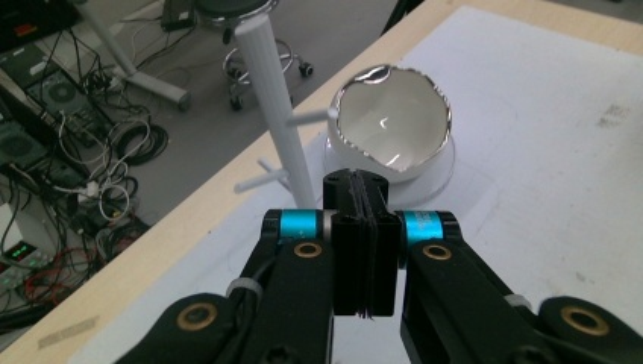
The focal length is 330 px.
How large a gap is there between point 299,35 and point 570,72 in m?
1.491

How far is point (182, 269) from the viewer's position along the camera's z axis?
1.263ft

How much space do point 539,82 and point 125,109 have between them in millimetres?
1673

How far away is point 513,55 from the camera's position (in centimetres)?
51.6

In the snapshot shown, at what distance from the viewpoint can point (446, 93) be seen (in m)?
0.488

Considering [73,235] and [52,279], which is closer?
[52,279]

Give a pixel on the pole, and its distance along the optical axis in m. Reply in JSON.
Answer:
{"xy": [279, 114], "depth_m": 0.218}

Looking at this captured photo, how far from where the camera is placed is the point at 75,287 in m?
1.072

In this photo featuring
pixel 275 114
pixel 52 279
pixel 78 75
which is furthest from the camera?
pixel 78 75

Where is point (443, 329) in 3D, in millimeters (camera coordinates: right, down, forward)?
(21, 26, 57)

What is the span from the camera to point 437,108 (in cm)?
37.0

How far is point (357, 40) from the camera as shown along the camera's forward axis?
1671mm

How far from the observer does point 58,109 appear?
4.269 ft

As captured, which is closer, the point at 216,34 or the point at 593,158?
the point at 593,158

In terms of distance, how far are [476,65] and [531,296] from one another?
0.353 metres

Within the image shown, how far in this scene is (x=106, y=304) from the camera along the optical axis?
39.1 centimetres

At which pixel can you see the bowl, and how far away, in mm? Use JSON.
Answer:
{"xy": [390, 125], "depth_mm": 419}

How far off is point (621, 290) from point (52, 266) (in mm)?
1480

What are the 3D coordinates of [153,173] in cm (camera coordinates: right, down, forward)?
(-68.7, -3.5, 134.3)
